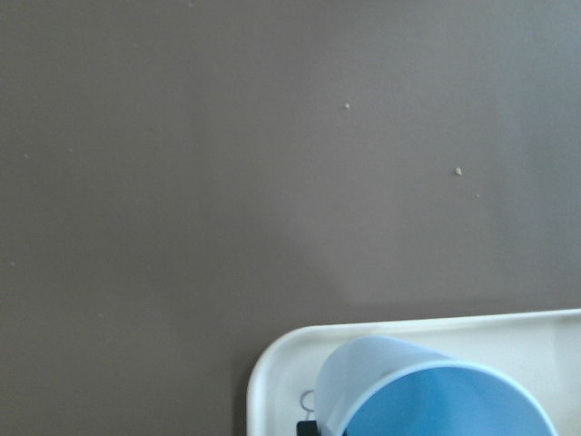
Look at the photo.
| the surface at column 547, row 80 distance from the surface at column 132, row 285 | 28.8 cm |
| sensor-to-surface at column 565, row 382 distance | 26.0 cm |
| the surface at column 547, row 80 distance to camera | 27.9 cm |
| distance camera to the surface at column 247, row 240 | 23.0 cm |
